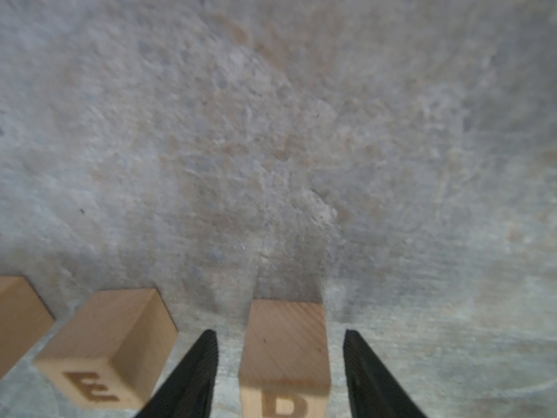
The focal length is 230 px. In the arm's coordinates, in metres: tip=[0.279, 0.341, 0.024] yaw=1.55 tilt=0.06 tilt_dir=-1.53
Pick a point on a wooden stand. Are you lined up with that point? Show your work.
Wooden stand: at (284, 369)
Going straight down, the gripper lands at: (288, 342)
Offset right in the picture ≈ 0.000 m
Offset up in the picture ≈ 0.011 m, ignoring height (the point only appears below the landing spot because of the viewpoint)
Picture right, in the arm's axes = (cos(yaw), sin(yaw)) = (cos(1.55), sin(1.55)) = (0.021, 1.000)
Picture up, in the arm's axes = (-sin(yaw), cos(yaw)) = (-1.000, 0.021)
Move = offset right × picture right + offset up × picture up = 0.000 × (0.021, 1.000) + 0.011 × (-1.000, 0.021) = (-0.011, 0.000) m
Goal = tip + move = (0.279, 0.341) + (-0.011, 0.000) = (0.268, 0.341) m
Distance to move = √((-0.011)² + 0.000²) = 0.011 m
Lined up (within 0.02 m)? 0.011 < 0.02, so yes
